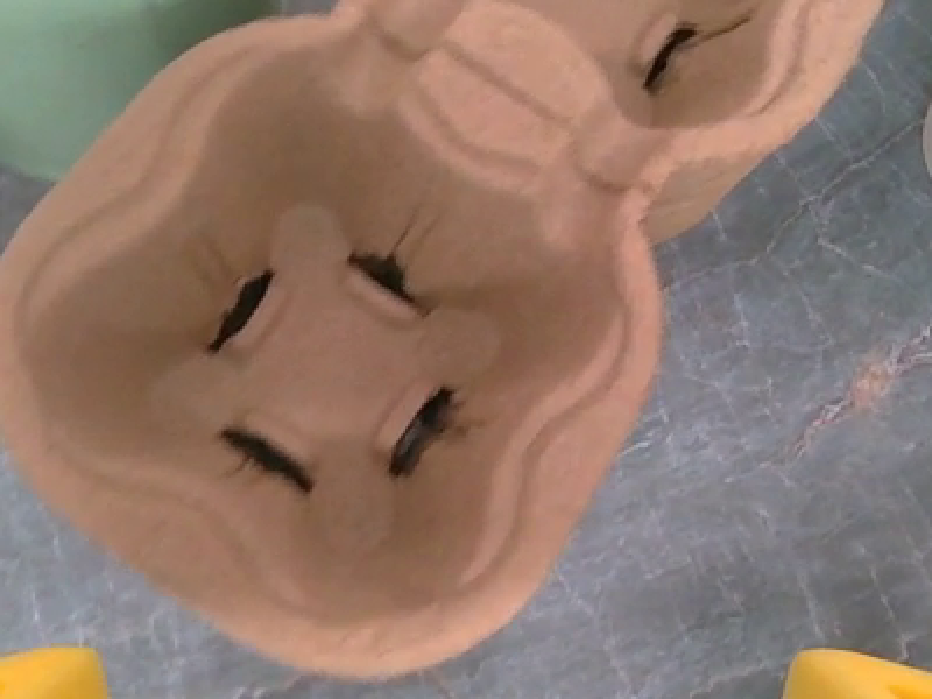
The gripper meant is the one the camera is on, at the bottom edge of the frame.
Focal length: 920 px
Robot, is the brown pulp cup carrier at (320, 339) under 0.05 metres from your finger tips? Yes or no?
no

